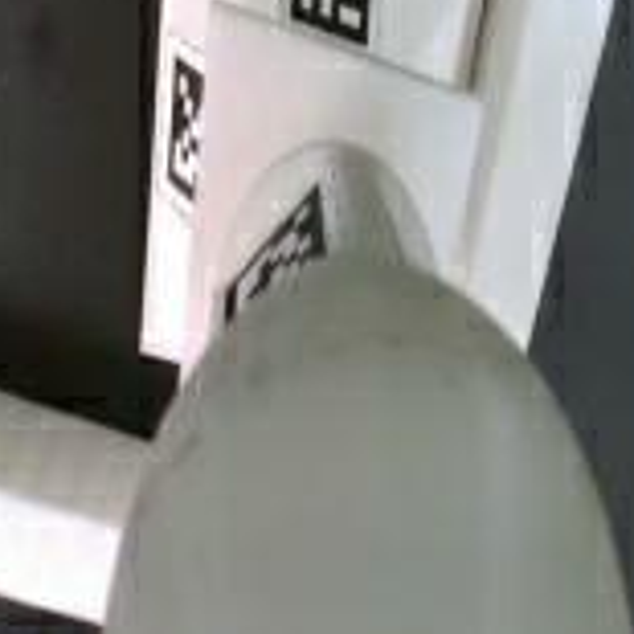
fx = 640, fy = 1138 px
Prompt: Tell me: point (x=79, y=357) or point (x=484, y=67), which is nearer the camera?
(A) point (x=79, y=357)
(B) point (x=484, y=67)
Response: (B)

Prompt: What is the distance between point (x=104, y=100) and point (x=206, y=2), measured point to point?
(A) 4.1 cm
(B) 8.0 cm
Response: (A)

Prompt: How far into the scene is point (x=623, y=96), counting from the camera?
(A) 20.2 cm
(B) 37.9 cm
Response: (A)

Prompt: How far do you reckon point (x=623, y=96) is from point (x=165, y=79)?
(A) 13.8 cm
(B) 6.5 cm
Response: (A)

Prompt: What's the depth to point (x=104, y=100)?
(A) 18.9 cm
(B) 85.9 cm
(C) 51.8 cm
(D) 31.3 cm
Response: (A)

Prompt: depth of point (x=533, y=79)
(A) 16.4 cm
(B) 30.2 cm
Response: (A)

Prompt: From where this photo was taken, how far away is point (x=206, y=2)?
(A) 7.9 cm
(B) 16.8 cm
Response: (B)

